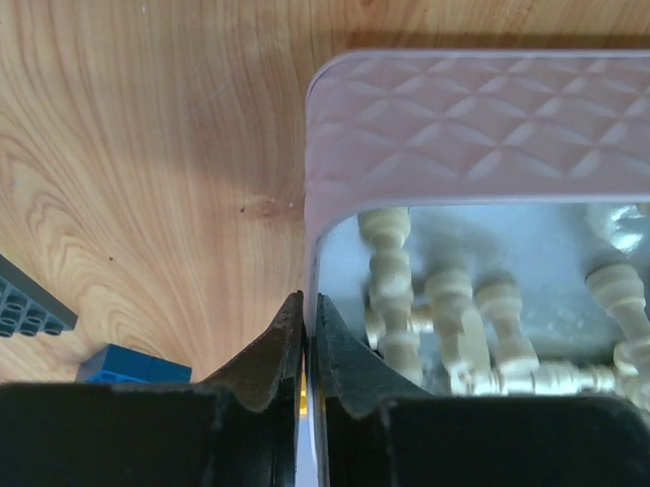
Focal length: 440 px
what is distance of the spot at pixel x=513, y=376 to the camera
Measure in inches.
Maybe 6.8 inches.

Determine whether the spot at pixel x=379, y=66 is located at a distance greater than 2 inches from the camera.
yep

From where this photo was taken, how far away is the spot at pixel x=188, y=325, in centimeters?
It's roughly 26.9 centimeters from the lens.

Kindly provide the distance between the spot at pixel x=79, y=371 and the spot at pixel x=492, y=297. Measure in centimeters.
That's roughly 30.5 centimeters.

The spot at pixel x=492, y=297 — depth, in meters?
Around 0.174 meters.

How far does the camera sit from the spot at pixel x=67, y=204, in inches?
7.0 inches, roughly.

